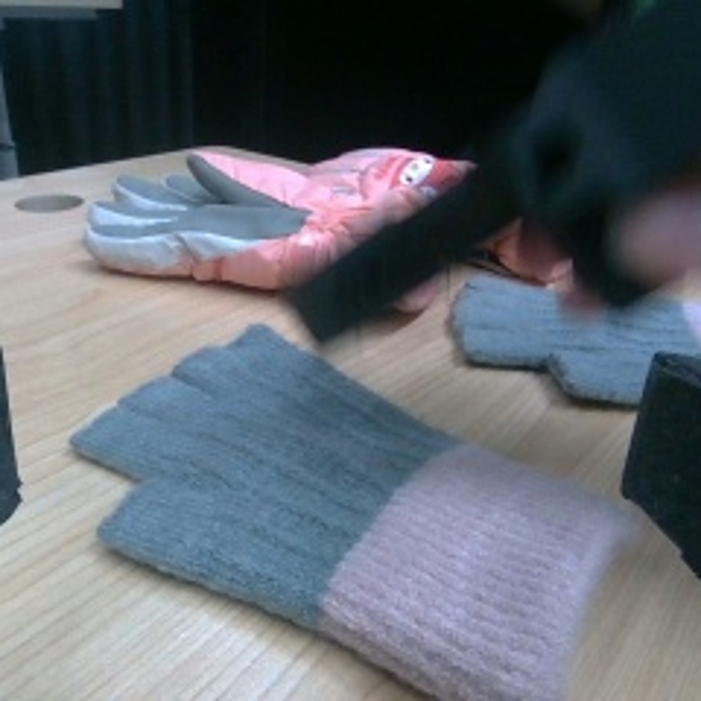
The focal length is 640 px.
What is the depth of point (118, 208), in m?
0.378
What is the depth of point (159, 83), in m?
1.269
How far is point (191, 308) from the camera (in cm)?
31.7
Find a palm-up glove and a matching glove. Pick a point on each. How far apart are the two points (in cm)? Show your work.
Palm-up glove: at (252, 223), depth: about 32.5 cm
Matching glove: at (308, 503), depth: about 17.8 cm
Difference in the image plane: about 11.0 cm
Depth difference = 32.5 - 17.8 = 14.7 cm
Distance = sqrt(difference in the image plane^2 + depth difference^2) = sqrt(11.0^2 + 14.7^2) = 18.4 cm
